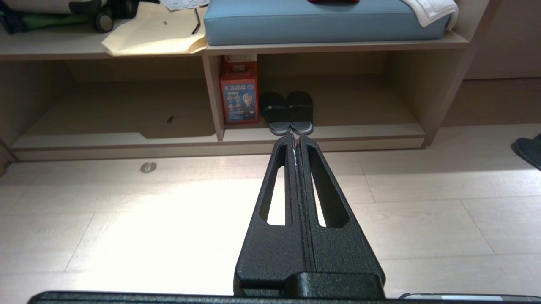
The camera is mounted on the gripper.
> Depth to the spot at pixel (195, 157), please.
approximately 42.5 in
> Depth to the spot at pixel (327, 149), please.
approximately 42.2 in
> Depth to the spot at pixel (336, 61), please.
approximately 53.3 in
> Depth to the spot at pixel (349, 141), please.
approximately 41.7 in
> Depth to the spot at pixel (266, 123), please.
approximately 43.4 in
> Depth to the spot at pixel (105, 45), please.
approximately 30.1 in
